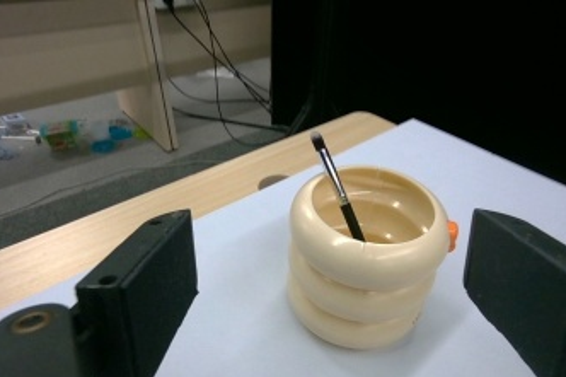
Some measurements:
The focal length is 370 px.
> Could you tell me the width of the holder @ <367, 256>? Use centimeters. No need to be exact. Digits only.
10
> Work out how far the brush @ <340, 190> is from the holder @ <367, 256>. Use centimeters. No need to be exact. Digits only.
6
